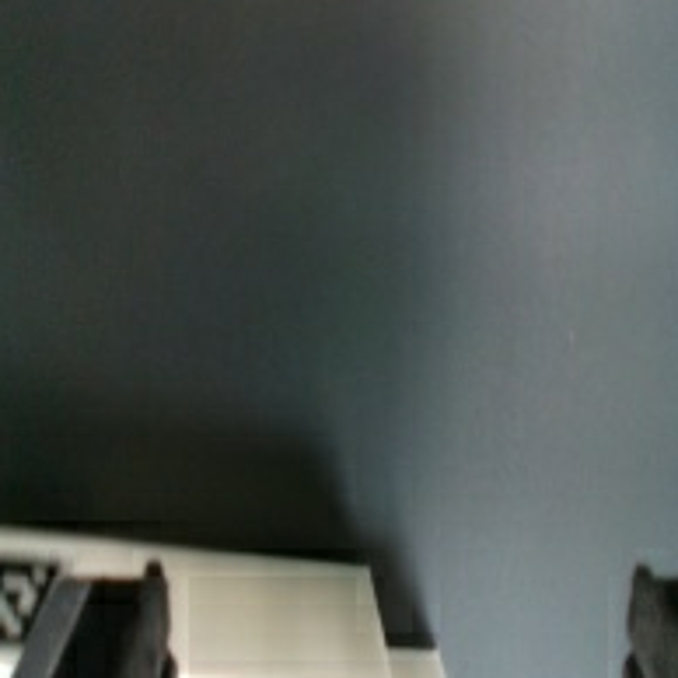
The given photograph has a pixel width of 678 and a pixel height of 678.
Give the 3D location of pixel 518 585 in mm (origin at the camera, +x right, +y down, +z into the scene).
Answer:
(50, 39, 153)

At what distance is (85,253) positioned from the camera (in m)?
0.129

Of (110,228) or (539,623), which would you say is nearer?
(110,228)

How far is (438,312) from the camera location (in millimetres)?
140

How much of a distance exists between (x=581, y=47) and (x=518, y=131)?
19 mm

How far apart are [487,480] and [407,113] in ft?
0.195

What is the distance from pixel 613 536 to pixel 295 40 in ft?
0.380

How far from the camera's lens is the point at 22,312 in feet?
0.423

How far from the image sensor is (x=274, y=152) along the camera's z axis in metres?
0.131

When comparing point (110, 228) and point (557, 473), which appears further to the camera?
point (557, 473)

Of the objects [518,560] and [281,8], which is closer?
[281,8]

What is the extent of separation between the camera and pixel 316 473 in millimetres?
142

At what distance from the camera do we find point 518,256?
141mm

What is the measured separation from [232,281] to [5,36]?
5.5cm

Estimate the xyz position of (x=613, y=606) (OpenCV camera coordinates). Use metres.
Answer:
(0.079, 0.043, 0.158)

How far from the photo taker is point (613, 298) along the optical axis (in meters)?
0.145

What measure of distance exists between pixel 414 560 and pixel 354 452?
0.080ft

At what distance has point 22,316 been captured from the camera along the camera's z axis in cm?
12.9

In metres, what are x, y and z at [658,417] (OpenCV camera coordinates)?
(0.089, 0.012, 0.152)

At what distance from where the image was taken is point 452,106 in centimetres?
13.3

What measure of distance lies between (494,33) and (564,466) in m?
0.069
